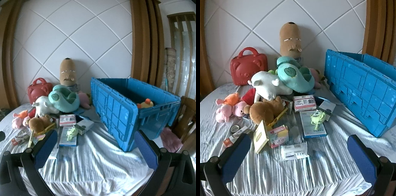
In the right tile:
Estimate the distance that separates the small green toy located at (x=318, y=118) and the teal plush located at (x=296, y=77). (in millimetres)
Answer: Straight line: 217 mm.
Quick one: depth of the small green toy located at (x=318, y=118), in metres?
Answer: Close to 0.507 m.
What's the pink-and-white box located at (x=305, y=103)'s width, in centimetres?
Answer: Best guess: 8.1 cm.
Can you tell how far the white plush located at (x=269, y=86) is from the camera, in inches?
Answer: The depth is 21.6 in.
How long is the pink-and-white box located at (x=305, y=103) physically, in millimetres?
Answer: I'd put the pink-and-white box located at (x=305, y=103) at 116 mm.
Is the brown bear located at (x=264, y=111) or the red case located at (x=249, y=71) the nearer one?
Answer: Should be the brown bear.
